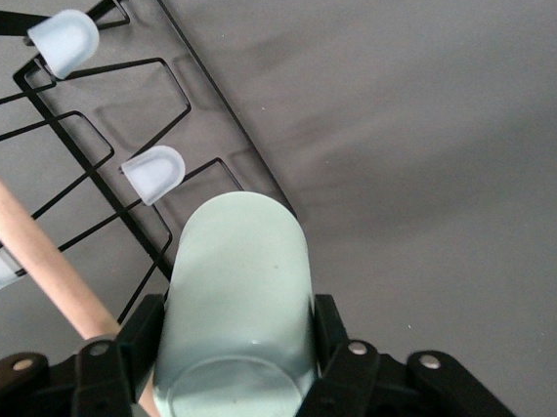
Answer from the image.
Before I do anything, I need to know how wide the pale peg is.
A: 6.8 cm
B: 2.5 cm
C: 4.1 cm
B
How far do you reckon the pale peg at (154, 172) is from the wooden rod at (24, 231)?
A: 0.9 cm
B: 3.0 cm
C: 5.6 cm
D: 1.6 cm
C
Between the grey-green cup and the wooden rod, which is at greater depth?
A: the wooden rod
B: the grey-green cup
A
